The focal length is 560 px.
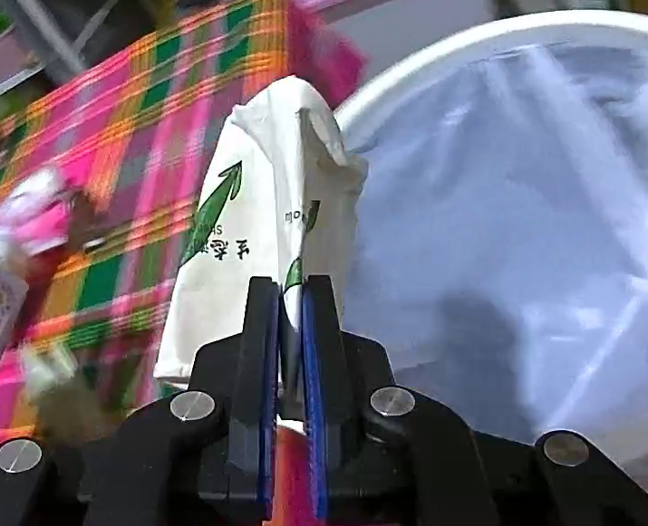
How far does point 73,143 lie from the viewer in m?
0.452

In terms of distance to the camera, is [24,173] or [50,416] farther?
[24,173]

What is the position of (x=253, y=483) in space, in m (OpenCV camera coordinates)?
(-0.009, 0.031, 0.073)

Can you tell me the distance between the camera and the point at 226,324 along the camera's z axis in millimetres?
124

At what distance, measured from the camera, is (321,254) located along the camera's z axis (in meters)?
0.128

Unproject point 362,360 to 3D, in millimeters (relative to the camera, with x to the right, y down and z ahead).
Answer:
(7, 17, 98)

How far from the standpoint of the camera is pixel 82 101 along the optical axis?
0.506m

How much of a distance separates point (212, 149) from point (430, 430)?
0.295m

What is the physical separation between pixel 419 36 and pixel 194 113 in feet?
2.142

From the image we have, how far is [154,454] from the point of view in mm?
72

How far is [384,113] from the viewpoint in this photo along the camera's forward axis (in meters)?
0.301

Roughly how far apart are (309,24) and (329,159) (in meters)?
0.392

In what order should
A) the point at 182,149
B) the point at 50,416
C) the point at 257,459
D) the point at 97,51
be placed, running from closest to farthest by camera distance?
the point at 257,459
the point at 50,416
the point at 182,149
the point at 97,51

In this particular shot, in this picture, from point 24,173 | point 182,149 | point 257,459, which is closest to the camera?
point 257,459

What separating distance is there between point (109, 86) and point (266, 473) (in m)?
0.506

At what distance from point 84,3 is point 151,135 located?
3.240 feet

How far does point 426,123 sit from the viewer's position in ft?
1.012

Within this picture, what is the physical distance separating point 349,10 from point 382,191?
0.672 m

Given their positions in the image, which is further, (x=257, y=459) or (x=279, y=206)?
(x=279, y=206)

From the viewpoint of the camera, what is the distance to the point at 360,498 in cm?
7.3

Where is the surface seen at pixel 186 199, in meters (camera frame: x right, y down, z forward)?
(-0.082, -0.037, 0.324)

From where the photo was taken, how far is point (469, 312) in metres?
0.339

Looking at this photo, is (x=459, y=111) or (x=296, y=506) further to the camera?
(x=459, y=111)
